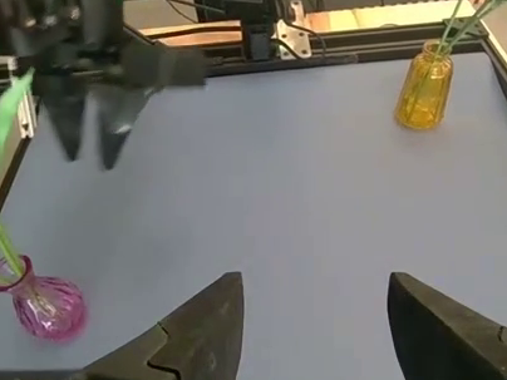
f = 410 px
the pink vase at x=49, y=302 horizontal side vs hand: left
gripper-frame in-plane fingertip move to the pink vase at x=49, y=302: 22.8 cm to the left / 14.9 cm down
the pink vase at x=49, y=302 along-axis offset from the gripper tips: 23.5 cm
